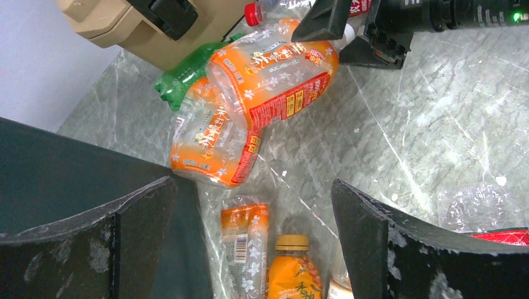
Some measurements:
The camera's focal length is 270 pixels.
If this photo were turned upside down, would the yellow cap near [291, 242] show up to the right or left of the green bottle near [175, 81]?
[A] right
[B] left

[B] left

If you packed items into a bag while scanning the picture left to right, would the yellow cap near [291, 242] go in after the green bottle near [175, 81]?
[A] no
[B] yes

[B] yes

